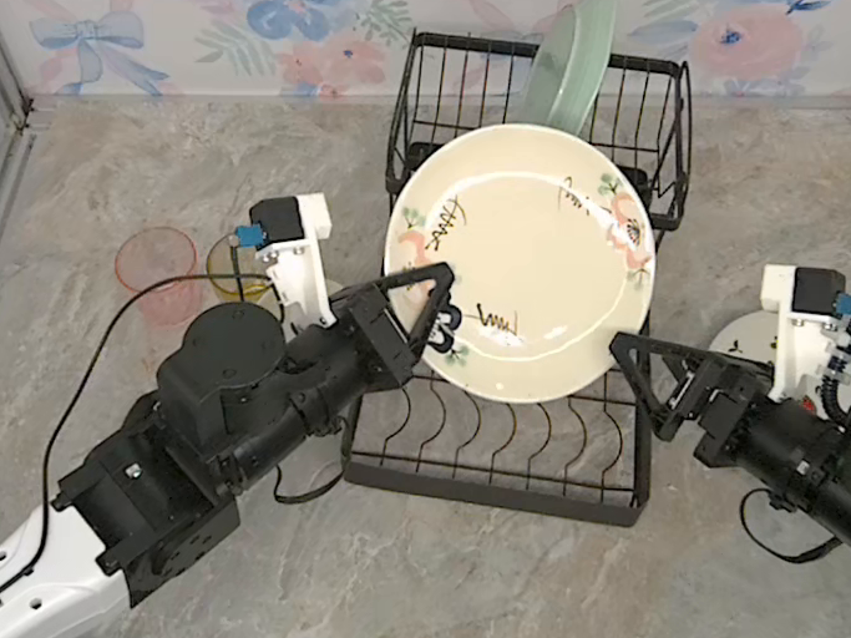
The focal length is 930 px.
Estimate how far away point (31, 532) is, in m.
0.498
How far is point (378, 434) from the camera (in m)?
0.932
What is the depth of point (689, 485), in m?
0.907
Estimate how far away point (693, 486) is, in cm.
90.6
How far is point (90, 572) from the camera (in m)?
0.488
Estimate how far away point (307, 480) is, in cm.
90.8
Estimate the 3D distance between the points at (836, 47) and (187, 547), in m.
1.038
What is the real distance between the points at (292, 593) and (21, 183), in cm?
62.8
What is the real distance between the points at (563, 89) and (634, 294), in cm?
19.1
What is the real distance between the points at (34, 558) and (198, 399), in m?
0.121
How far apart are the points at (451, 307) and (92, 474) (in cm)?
26.4
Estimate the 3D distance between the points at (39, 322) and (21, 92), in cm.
36.9
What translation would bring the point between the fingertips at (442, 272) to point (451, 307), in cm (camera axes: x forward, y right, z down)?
-0.7, 0.6, 2.4
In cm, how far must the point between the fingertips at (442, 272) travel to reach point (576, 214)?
10.7
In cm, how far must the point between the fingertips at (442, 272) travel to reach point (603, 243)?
12.1
